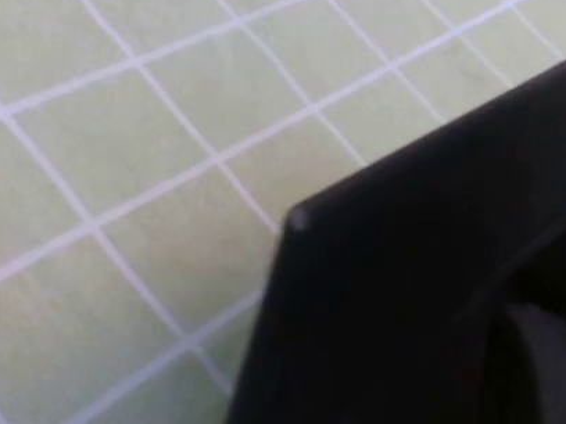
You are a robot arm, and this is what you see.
Quick sanity check: point (54,268) more than 4 in out from the camera? Return a boolean.
Answer:
True
Distance from point (362,15) to point (54,268)? Tell me briefly.
Answer:
My estimate is 6.6 in.
Give me the range from the camera to point (362,15). Tell me briefly.
Answer:
About 12.4 in from the camera.
Does point (128,354) lie farther from the camera than point (114,100)? Return a boolean.
Answer:
False
Can you tell me whether point (255,178) or point (33,243) is closer to the camera? Tell me briefly.
Answer:
Closer: point (33,243)
